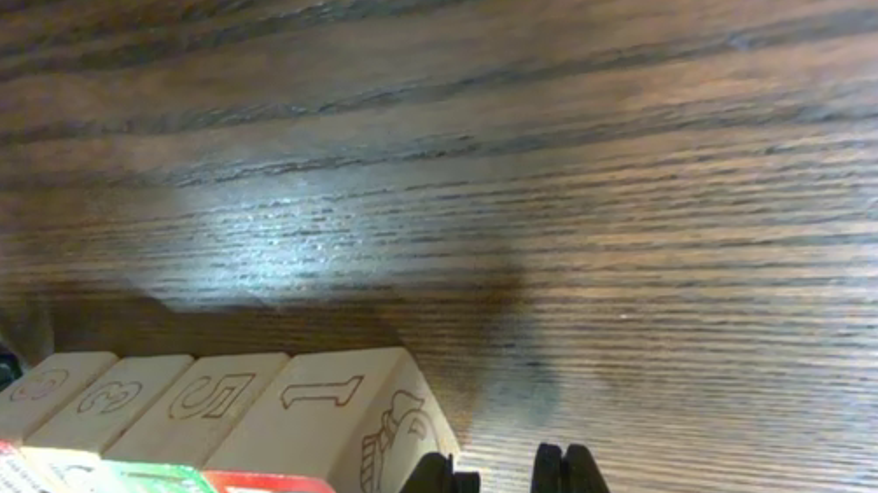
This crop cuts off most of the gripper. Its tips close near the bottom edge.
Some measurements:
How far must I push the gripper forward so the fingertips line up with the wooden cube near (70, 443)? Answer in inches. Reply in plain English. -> The forward offset of the wooden cube near (70, 443) from the gripper's fingertips along the gripper's axis is 0.6 inches.
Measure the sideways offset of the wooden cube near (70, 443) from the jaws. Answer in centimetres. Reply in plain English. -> The lateral offset of the wooden cube near (70, 443) from the gripper fingertips is 7.9 centimetres left.
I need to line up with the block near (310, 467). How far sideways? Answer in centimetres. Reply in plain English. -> With respect to the gripper tips, the lateral displacement of the block near (310, 467) is 2.4 centimetres left.
